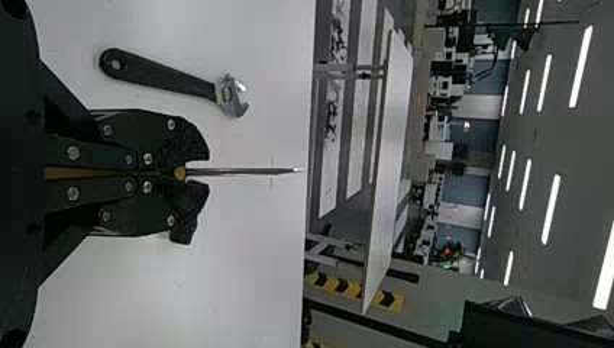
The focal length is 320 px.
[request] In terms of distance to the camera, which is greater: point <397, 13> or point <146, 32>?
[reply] point <397, 13>
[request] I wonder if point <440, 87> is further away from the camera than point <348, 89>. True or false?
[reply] true
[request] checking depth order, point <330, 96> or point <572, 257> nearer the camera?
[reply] point <330, 96>
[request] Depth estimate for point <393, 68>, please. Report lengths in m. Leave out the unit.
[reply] 1.27
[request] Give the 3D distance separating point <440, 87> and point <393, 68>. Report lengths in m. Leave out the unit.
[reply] 7.75
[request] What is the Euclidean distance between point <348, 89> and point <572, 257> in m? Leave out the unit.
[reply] 4.00
